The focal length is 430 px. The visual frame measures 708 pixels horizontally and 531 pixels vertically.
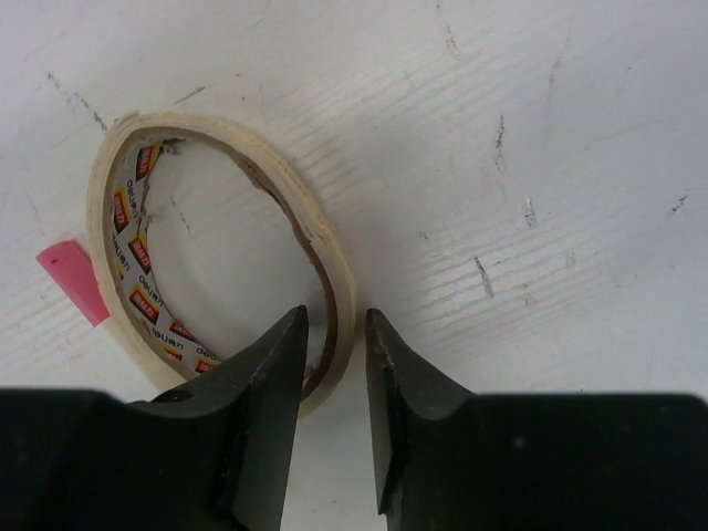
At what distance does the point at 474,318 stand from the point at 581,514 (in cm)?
12.2

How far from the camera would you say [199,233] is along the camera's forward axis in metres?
0.147

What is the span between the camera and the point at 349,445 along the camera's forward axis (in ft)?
0.537

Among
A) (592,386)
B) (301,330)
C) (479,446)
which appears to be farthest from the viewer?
(592,386)

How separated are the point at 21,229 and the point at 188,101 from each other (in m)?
0.077

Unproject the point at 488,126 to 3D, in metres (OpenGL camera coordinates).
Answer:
(0.041, 0.045, -0.133)

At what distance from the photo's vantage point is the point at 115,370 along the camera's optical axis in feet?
0.533

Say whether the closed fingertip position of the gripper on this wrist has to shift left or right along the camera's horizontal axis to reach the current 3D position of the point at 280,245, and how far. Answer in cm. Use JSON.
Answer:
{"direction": "left", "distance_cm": 1.9}

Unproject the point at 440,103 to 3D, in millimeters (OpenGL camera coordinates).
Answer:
(26, 52, -132)

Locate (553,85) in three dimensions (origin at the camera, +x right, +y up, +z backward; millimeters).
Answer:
(60, 56, -129)

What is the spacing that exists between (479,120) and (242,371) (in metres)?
0.101

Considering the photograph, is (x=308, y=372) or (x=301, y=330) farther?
(x=308, y=372)

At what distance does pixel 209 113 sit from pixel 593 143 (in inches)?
4.74

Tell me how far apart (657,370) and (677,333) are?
0.56 inches

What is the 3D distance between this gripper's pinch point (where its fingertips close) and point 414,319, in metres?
0.027

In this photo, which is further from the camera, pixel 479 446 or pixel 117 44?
pixel 117 44

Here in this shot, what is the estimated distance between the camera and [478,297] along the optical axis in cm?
14.6

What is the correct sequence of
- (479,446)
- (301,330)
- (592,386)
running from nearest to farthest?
1. (479,446)
2. (301,330)
3. (592,386)

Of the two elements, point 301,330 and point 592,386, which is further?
point 592,386

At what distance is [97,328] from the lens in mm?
159

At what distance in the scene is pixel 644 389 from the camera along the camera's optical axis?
5.93 inches

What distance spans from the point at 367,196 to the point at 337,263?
2.5 centimetres

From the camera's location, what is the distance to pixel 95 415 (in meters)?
0.034

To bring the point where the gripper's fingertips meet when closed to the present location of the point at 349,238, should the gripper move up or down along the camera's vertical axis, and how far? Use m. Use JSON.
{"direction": "up", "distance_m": 0.028}

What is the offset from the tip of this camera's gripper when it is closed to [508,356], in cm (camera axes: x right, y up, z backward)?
(6.0, -1.3, -0.2)

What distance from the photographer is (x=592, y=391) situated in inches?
5.98

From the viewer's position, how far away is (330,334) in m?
0.142
